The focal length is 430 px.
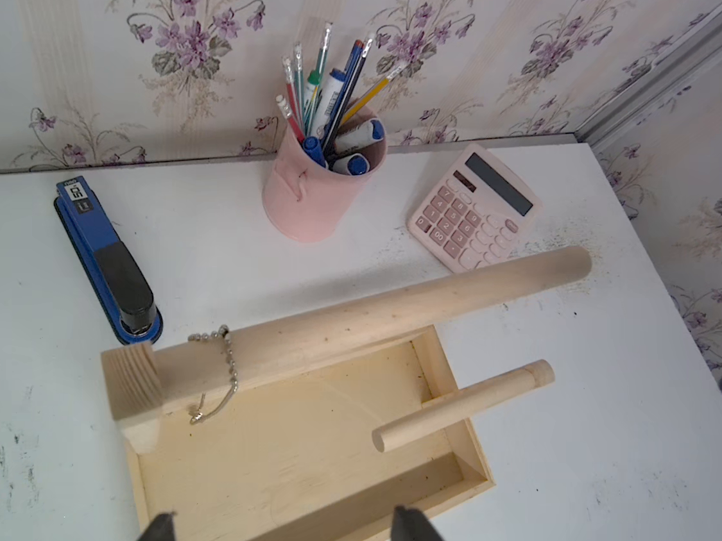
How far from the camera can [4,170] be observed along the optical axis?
1.223ft

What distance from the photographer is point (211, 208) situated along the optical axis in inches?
17.17

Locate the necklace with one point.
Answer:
(230,368)

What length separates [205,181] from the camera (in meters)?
0.445

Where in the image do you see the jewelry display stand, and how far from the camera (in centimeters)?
(283, 475), 36.6 centimeters

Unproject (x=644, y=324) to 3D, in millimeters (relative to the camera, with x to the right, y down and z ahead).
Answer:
(372, 70, 649)

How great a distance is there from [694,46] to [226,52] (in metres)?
0.633

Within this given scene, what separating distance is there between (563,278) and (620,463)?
0.404m

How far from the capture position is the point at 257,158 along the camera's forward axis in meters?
0.505

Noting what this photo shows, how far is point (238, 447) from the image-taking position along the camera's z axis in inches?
14.07

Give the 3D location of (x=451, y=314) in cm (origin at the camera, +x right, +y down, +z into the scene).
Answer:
(3.9, 1.9, 20.3)

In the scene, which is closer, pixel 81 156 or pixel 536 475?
pixel 81 156

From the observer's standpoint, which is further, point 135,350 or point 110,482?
point 110,482

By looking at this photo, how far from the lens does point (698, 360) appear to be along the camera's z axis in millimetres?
664

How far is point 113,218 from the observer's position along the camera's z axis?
1.270 ft

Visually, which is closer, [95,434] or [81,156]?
[95,434]

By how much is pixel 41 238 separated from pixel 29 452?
6.84 inches

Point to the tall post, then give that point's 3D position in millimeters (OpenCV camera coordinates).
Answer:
(133,385), at (-71, 34, 124)

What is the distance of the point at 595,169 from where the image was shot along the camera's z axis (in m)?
0.745

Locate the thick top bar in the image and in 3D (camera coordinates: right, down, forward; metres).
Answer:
(384,305), at (0.008, 0.014, 0.184)

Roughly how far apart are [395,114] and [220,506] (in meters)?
0.459
